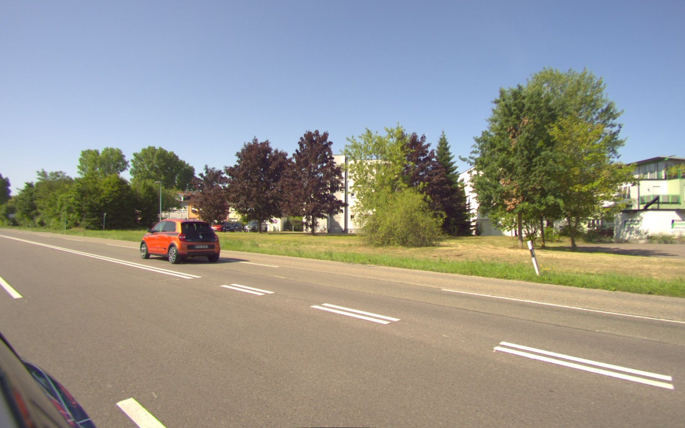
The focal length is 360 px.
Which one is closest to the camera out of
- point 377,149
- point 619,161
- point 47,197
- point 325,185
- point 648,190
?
point 619,161

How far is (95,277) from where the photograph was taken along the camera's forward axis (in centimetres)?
929

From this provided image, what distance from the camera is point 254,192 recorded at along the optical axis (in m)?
36.5

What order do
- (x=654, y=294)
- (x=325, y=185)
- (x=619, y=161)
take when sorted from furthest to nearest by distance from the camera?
(x=325, y=185) > (x=619, y=161) > (x=654, y=294)

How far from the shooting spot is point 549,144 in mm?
19560

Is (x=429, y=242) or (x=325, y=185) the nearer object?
(x=429, y=242)

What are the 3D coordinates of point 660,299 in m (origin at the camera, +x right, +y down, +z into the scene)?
(6.65, 1.73, 7.33)

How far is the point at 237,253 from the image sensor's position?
11.5 meters

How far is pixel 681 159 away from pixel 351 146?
4375cm

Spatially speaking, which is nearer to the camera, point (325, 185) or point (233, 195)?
point (325, 185)

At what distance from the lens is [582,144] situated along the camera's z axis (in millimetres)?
21278

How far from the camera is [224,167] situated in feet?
131

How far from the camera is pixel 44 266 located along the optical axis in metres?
11.7

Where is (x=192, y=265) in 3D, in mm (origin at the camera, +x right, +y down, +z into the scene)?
(-4873, 1730, 12001)

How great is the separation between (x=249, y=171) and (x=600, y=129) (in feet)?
104

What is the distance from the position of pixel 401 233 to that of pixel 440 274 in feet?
25.1

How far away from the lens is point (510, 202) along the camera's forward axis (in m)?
17.7

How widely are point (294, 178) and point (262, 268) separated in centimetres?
2272

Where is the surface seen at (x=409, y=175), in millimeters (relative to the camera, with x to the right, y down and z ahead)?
(6257, -3145, 30918)

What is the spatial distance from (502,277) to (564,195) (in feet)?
32.9

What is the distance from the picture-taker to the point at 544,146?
1997 centimetres

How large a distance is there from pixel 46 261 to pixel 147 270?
5707 millimetres
